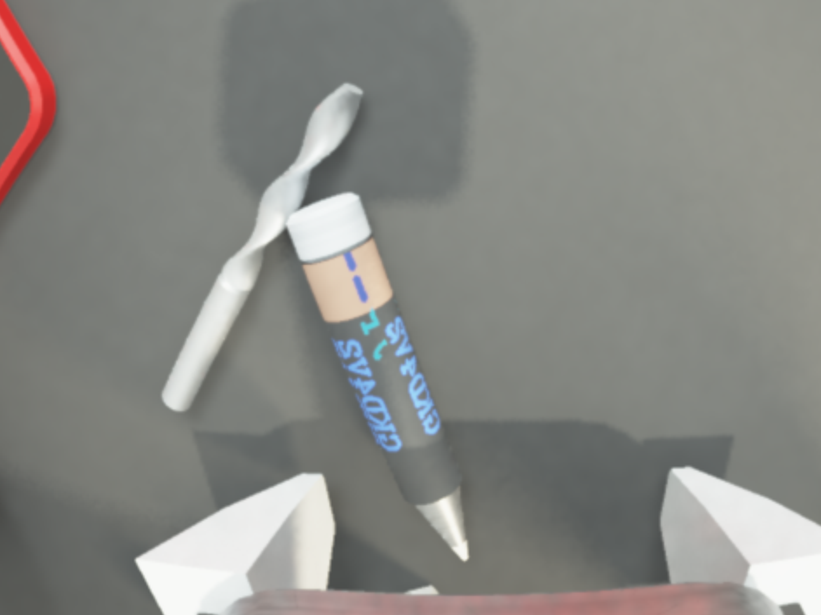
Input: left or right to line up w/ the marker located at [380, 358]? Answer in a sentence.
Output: To bring the tool in line with the marker located at [380, 358], nudge it left.
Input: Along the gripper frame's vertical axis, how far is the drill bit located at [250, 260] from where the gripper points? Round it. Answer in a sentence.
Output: On the wrist cam picture, the drill bit located at [250, 260] is away from where the fingers aim, vertically, by 6cm up.
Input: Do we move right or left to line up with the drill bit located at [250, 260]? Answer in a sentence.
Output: Relative to the end effector, the drill bit located at [250, 260] falls on the left.
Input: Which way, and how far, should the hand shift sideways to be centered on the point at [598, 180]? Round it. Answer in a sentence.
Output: The left/right displacement of the point at [598, 180] relative to the tool tip is 2cm right.
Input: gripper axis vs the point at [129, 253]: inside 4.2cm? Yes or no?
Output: no
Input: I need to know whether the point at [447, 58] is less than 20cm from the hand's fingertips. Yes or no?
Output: yes
